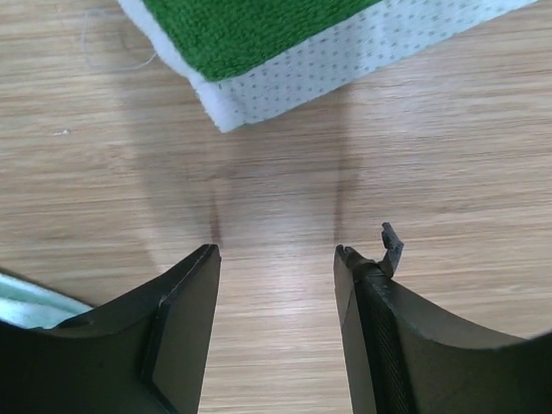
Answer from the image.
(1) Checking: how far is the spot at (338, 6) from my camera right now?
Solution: That's 9.8 centimetres.
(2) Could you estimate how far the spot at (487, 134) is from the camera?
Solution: About 12.4 centimetres.
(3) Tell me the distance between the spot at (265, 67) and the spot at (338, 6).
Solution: About 2.4 centimetres.
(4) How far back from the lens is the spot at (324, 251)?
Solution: Around 15.7 centimetres.
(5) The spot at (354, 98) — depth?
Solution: That's 11.6 centimetres.
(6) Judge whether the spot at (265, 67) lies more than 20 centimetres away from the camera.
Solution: nope
